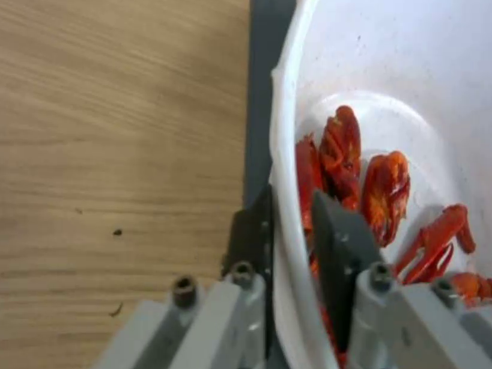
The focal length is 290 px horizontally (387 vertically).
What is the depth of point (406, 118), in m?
0.200
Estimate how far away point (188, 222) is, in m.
0.163
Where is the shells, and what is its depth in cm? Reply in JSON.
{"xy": [387, 195], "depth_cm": 17.4}
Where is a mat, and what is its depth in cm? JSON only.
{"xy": [261, 84], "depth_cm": 20.1}
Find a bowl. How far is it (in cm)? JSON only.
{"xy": [437, 84], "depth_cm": 18.9}
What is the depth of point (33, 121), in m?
0.150
